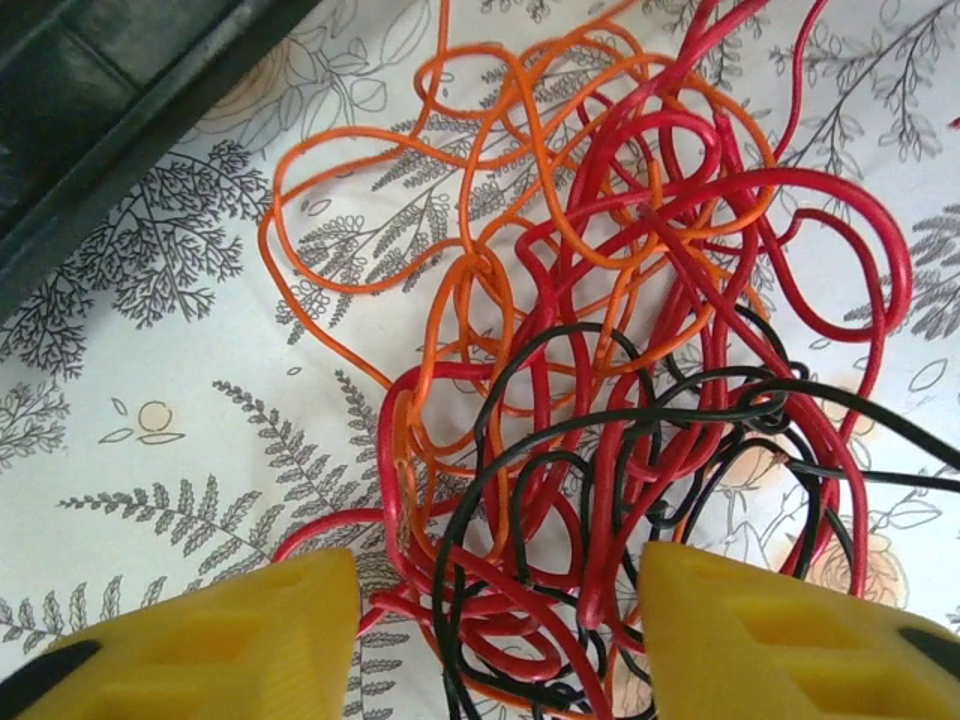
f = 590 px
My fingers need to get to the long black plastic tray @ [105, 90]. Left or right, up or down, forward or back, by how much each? 0.070m to the left, 0.070m up and 0.045m forward, gripper frame.
